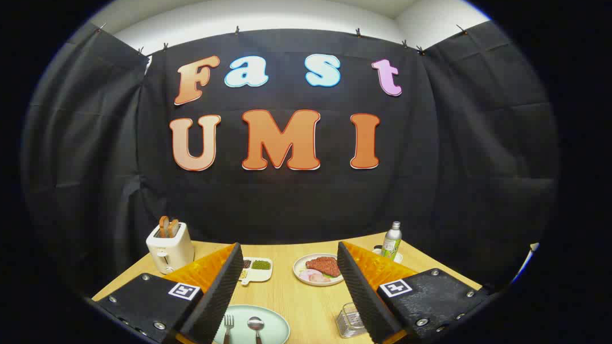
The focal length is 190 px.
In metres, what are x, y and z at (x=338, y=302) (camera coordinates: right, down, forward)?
(0.101, 0.410, 0.387)

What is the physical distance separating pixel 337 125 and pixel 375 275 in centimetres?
83.8

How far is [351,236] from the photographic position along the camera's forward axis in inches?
35.98

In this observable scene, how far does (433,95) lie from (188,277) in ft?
4.542

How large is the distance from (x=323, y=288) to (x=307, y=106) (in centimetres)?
84.2

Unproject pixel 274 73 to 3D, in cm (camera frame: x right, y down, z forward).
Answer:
(-14.6, -56.1, 79.3)

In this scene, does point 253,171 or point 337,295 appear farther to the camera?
point 253,171

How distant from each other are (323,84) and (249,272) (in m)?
0.973

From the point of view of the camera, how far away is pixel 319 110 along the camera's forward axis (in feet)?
2.746

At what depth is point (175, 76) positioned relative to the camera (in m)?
0.719

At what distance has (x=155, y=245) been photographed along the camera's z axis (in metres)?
0.380

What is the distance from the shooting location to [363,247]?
72.7cm

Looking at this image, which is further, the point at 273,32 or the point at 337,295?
the point at 273,32

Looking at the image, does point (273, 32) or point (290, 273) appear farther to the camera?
point (273, 32)

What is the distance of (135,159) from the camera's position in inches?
28.61

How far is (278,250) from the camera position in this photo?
2.378 ft

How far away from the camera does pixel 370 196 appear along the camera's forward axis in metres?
0.908
